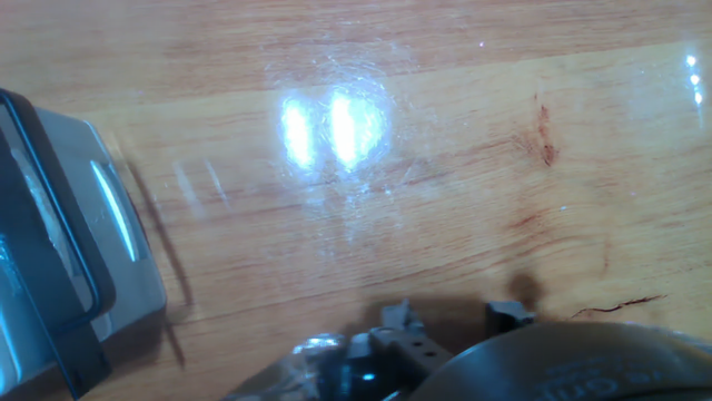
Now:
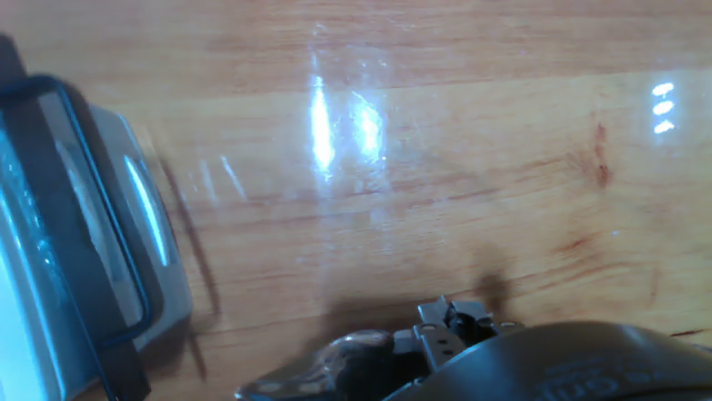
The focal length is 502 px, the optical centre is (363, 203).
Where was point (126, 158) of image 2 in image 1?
[92, 163]
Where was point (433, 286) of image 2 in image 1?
[392, 268]
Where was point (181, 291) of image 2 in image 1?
[155, 282]
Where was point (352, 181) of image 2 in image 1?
[309, 172]
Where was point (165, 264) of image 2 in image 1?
[133, 260]
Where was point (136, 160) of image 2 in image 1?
[103, 164]
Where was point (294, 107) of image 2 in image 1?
[249, 108]
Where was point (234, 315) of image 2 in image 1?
[205, 302]
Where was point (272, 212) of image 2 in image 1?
[234, 207]
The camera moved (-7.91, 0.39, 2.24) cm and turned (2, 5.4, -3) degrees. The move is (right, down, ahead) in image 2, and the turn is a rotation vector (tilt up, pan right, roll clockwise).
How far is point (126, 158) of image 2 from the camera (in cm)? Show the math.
In image 1: (92, 163)
Lens distortion: small
Corrected for the turn = (92, 163) rotated by (-2, -5.4, 3) degrees = (31, 163)
Shift in x = 31 − 126 = -95 px
Pixels from centre = 31 − 363 = -332 px
Depth = (focal length × move right − pixels from centre × move ahead) ÷ shift = (502 × (-7.91) − (-332) × 2.24) ÷ (-95) = (-3970.82 − (-743.68)) ÷ (-95) = -3227.14 ÷ (-95) = 34.0 cm
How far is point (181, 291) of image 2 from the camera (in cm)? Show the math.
In image 1: (155, 282)
Lens distortion: small
Corrected for the turn = (155, 282) rotated by (-2, -5.4, 3) degrees = (91, 291)
Shift in x = 91 − 181 = -90 px
Pixels from centre = 91 − 363 = -272 px
Depth = (focal length × move right − pixels from centre × move ahead) ÷ shift = (502 × (-7.91) − (-272) × 2.24) ÷ (-90) = (-3970.82 − (-609.28)) ÷ (-90) = -3361.54 ÷ (-90) = 37.4 cm
